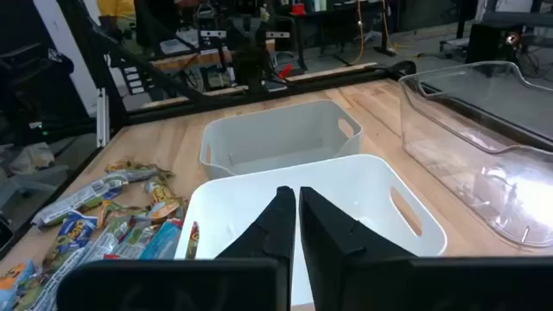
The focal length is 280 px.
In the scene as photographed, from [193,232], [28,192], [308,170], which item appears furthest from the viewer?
[28,192]

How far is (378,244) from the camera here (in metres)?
0.063

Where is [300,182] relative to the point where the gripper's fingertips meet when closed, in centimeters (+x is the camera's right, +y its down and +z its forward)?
(1.6, 1.3, 19.7)

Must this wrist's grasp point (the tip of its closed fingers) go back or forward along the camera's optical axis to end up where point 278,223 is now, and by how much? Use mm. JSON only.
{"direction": "back", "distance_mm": 35}

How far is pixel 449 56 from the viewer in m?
3.701

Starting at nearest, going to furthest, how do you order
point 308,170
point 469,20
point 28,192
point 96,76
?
point 308,170, point 96,76, point 28,192, point 469,20

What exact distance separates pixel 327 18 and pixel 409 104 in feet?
14.728

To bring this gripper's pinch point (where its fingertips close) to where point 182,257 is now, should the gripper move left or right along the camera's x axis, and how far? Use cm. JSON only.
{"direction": "left", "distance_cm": 8.4}

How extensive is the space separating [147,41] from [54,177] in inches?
51.42

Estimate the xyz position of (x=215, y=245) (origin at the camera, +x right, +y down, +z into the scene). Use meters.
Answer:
(-0.062, 0.095, 0.289)

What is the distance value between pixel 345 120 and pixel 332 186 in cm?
11.7

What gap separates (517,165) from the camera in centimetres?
25.5

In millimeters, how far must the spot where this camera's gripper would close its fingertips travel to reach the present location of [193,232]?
175

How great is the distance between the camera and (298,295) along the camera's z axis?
0.245 metres

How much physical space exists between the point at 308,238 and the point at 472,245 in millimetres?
266

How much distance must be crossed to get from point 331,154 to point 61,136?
0.718 m

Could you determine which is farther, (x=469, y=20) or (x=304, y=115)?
(x=469, y=20)

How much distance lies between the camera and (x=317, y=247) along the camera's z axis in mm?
79

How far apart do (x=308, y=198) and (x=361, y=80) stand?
0.733m

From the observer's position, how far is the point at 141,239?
32.1 centimetres

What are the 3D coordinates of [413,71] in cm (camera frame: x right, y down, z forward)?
(36.6, -21.8, 74.3)

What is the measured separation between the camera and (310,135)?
452 mm

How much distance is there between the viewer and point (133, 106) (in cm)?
79.4

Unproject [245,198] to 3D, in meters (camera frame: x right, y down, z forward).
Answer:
(-0.032, 0.049, 0.308)

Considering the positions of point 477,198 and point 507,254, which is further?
point 477,198

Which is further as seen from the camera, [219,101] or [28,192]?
[28,192]

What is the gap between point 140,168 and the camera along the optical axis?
0.475 meters
